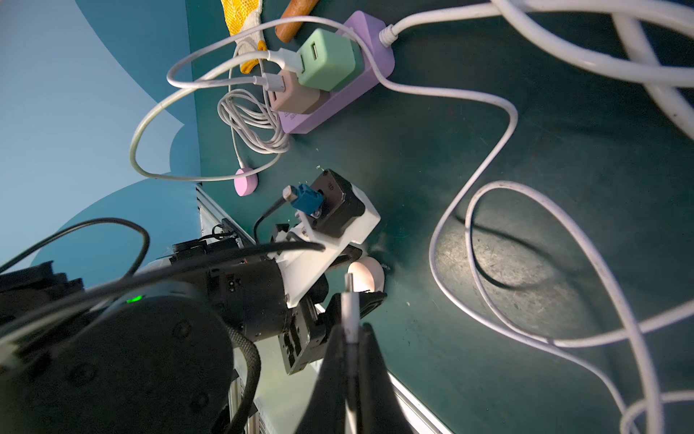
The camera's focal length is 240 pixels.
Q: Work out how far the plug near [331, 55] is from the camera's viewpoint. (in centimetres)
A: 19.2 cm
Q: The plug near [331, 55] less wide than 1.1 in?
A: no
